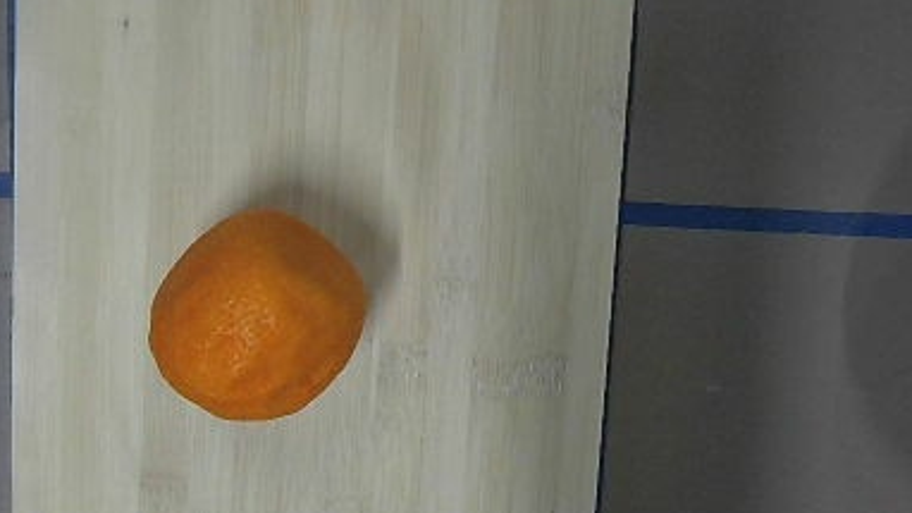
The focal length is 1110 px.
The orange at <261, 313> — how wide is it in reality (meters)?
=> 0.071 m.
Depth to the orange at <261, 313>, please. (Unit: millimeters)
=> 386 mm.
